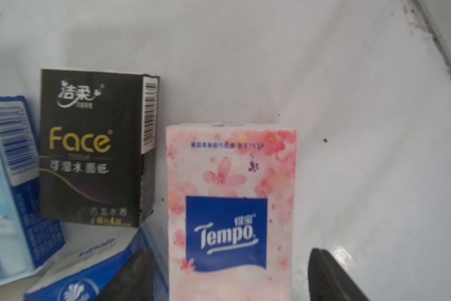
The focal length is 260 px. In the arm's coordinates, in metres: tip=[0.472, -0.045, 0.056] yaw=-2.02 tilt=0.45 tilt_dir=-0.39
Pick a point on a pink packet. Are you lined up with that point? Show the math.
Pink packet: at (232, 164)
Spot straight below the gripper: (234, 255)
Offset right in the image ≈ -0.001 m
Offset up in the image ≈ 0.034 m
Image right, in the arm's axes = (cos(yaw), sin(yaw)) = (cos(-2.02), sin(-2.02)) = (-0.434, -0.901)
Image up, in the arm's axes = (-sin(yaw), cos(yaw)) = (0.901, -0.434)
Move = offset right × image right + offset up × image up = -0.001 × (-0.434, -0.901) + 0.034 × (0.901, -0.434) = (0.031, -0.014) m
New position = tip + move = (0.472, -0.045) + (0.031, -0.014) = (0.503, -0.059) m
Length of the move = √(0.031² + (-0.014)²) = 0.034 m
Lined up (within 0.02 m)? 0.034 ≥ 0.02, so no
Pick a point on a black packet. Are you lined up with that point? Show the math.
Black packet: at (98, 108)
Spot straight below the gripper: (234, 255)
Offset right in the image ≈ -0.056 m
Offset up in the image ≈ 0.053 m
Image right, in the arm's axes = (cos(yaw), sin(yaw)) = (cos(-2.02), sin(-2.02)) = (-0.434, -0.901)
Image up, in the arm's axes = (-sin(yaw), cos(yaw)) = (0.901, -0.434)
Move = offset right × image right + offset up × image up = -0.056 × (-0.434, -0.901) + 0.053 × (0.901, -0.434) = (0.072, 0.027) m
New position = tip + move = (0.472, -0.045) + (0.072, 0.027) = (0.544, -0.018) m
Length of the move = √(0.072² + 0.027²) = 0.077 m
Lined up (within 0.02 m)? 0.077 ≥ 0.02, so no
